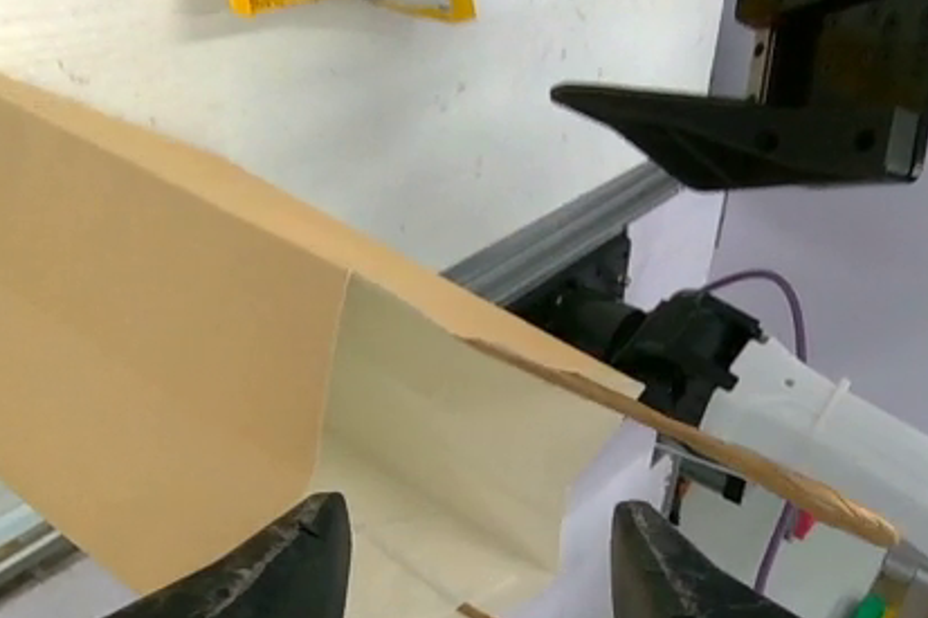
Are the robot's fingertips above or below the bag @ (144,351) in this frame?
Below.
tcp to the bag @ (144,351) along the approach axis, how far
About 1.7 inches.
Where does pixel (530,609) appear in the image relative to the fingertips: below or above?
Below.
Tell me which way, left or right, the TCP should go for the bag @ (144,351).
Left.
